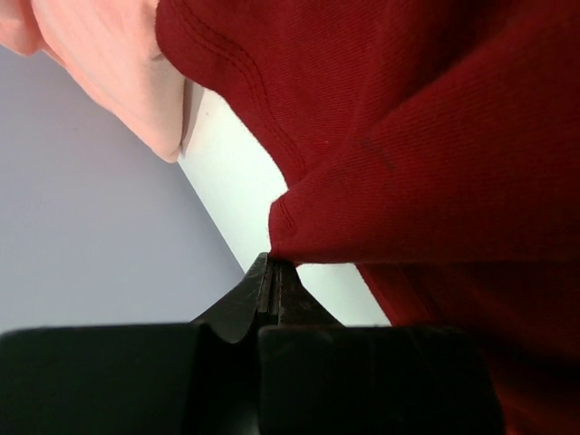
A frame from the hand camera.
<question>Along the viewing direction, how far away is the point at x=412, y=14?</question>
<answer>In camera coordinates, the point at x=412, y=14 has a depth of 7 centimeters.</answer>
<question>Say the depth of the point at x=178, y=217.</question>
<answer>The camera sees the point at x=178, y=217 at a depth of 38 centimeters.</answer>
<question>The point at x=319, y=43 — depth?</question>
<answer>From the viewpoint of this photo, the point at x=319, y=43 is 10 centimeters away.</answer>
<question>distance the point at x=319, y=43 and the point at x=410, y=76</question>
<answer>The point at x=319, y=43 and the point at x=410, y=76 are 3 centimeters apart.</answer>
